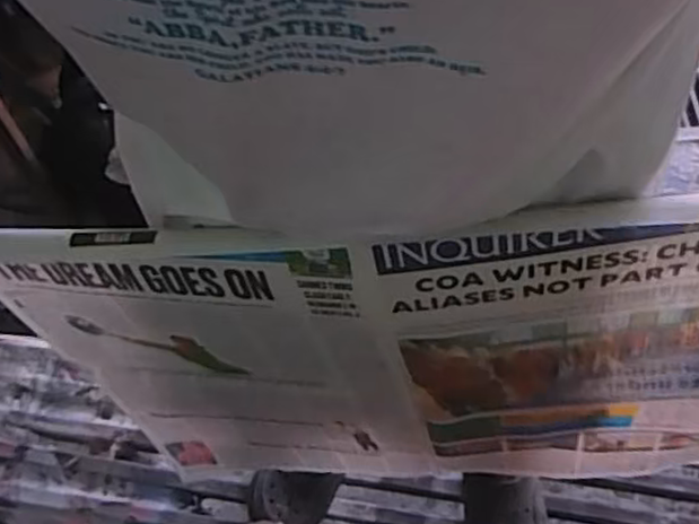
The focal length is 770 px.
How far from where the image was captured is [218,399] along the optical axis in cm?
73.4

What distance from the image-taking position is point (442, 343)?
1.825 ft

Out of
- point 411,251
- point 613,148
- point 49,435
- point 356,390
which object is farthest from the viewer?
point 49,435

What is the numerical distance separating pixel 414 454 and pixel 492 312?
33.6 cm

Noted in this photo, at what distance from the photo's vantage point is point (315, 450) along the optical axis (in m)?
0.831

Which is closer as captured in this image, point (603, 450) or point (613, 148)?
point (613, 148)

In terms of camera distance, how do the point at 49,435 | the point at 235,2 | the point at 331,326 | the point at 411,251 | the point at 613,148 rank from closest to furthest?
1. the point at 235,2
2. the point at 613,148
3. the point at 411,251
4. the point at 331,326
5. the point at 49,435

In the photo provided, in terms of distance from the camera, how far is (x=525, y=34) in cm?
24.7

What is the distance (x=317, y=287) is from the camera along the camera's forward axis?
507 mm

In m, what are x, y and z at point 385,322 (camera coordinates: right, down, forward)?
(0.025, 0.042, 0.529)

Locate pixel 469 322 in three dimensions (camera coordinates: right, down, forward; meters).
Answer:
(0.083, 0.042, 0.529)

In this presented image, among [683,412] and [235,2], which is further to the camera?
[683,412]

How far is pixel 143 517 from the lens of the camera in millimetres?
1143

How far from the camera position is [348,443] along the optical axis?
796 millimetres

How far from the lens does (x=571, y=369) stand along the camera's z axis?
59.3 cm

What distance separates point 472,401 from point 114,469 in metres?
0.735

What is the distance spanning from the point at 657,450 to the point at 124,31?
69.6 cm

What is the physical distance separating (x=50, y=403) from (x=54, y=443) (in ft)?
0.230

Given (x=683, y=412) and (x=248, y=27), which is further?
(x=683, y=412)

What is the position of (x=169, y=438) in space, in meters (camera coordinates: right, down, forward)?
(-0.201, 0.198, 0.859)

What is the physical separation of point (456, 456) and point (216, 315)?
14.48 inches

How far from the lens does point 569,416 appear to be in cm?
70.4

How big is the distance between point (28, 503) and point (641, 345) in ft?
3.174
